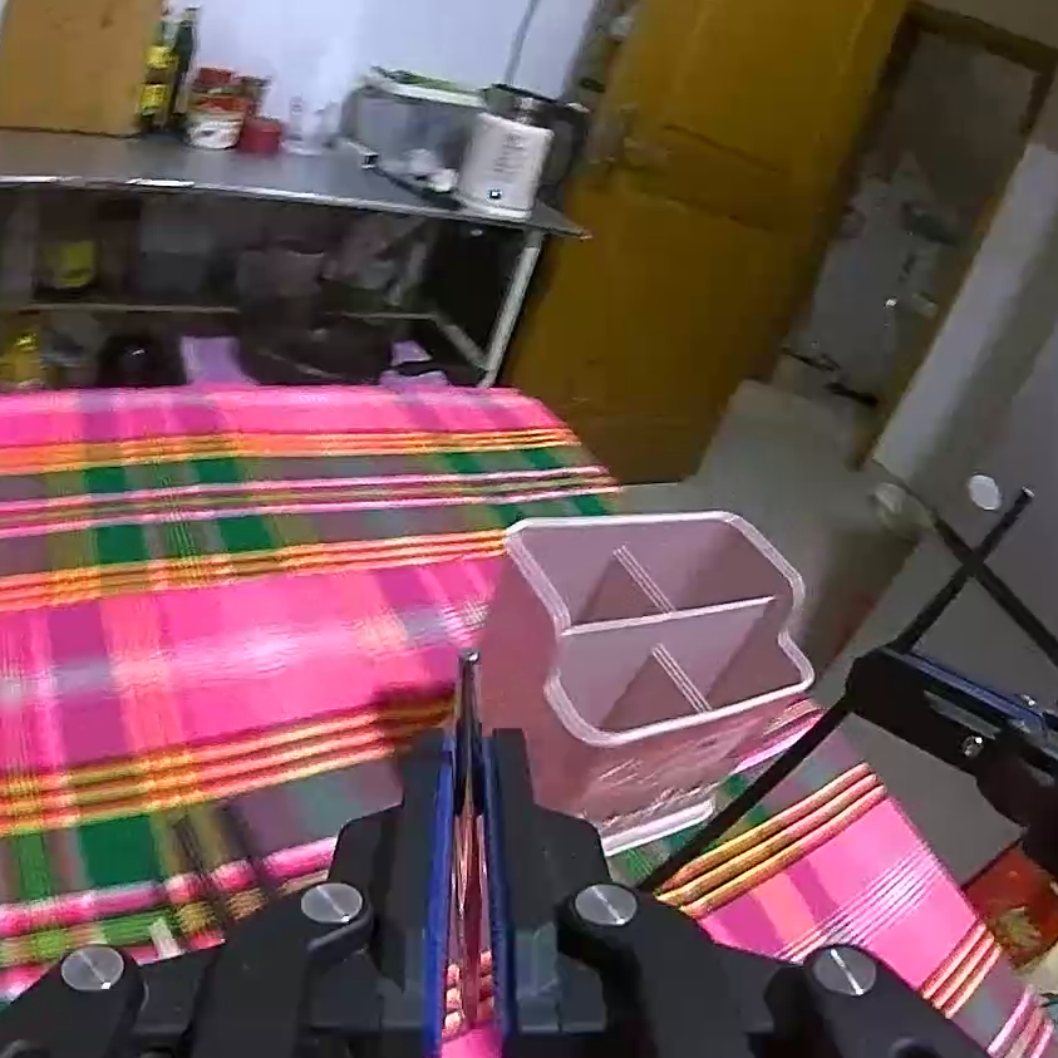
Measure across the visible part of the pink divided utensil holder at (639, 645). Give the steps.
Real size ≈ 14.7 cm
Opposite edges: (639, 516), (650, 815)
Size in the image = sqrt((650 - 639)^2 + (815 - 516)^2) = 299 px
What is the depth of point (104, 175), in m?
0.977
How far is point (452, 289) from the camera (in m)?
1.715
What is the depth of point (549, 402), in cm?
181.9
